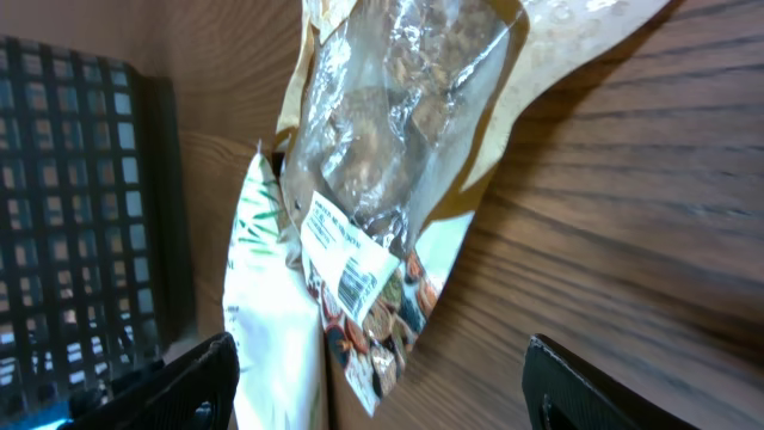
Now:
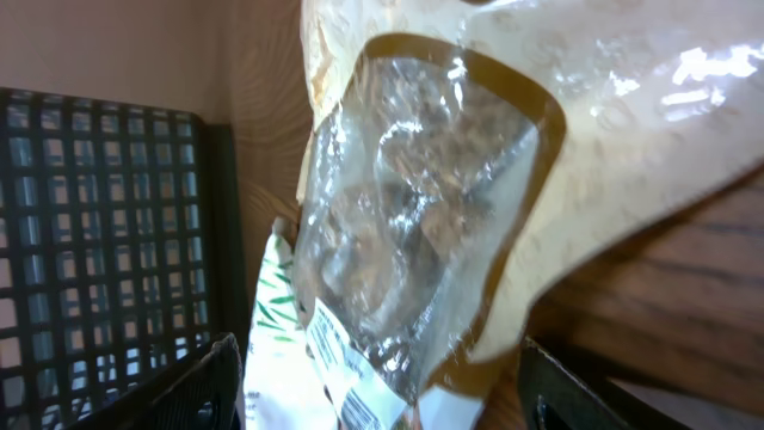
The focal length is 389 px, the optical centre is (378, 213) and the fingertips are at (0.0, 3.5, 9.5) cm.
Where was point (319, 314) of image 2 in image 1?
[316, 208]
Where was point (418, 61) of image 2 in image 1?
out of view
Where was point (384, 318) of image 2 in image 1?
[382, 190]
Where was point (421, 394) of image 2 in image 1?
[418, 237]
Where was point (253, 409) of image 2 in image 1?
[233, 321]
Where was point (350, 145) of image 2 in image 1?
[355, 53]
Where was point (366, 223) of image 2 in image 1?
[364, 120]
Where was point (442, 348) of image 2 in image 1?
[437, 193]
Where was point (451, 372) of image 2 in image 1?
[446, 205]
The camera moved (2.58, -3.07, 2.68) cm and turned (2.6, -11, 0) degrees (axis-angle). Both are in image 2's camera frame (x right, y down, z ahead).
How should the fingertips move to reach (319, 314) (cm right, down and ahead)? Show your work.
In image 1: (316, 208)
Lens distortion: small
Corrected for the turn = (316, 208) rotated by (-2.6, 11, 0) degrees = (391, 226)
Parallax in y = 226 − 314 = -88 px
Pixels from centre = 226 − 213 = 13 px
Depth = (focal length × move down − pixels from centre × move ahead) ÷ parallax = (389 × (-3.07) − 13 × 2.68) ÷ (-88) = (-1194.23 − 34.84) ÷ (-88) = -1229.07 ÷ (-88) = 14.0 cm
Right of the camera = (x − centre x) × depth ÷ focal length = (319 − 378) × 14.0 ÷ 389 = -2.1 cm
Down from the camera = (y − centre y) × depth ÷ focal length = (314 − 213) × 14.0 ÷ 389 = 3.6 cm
Offset = (right, down, depth) − fingertips = (-2.1, 3.6, 14.0) − (0.0, 3.5, 9.5) = (-2.1, 0.1, 4.5) cm
Would the fingertips close on that exact spot? no
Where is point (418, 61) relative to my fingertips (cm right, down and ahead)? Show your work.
In image 1: out of view, so can't triangulate
Estimated depth ≈ 8.0 cm
Right of the camera = (x − centre x) × depth ÷ focal length = (418 − 378) × 8.0 ÷ 389 = 0.8 cm
Down from the camera = (y − centre y) × depth ÷ focal length = (61 − 213) × 8.0 ÷ 389 = -3.1 cm
Offset = (right, down, depth) − fingertips = (0.8, -3.1, 8.0) − (0.0, 3.5, 9.5) = (0.8, -6.6, -1.5) cm
Would the fingertips close on that exact spot? no
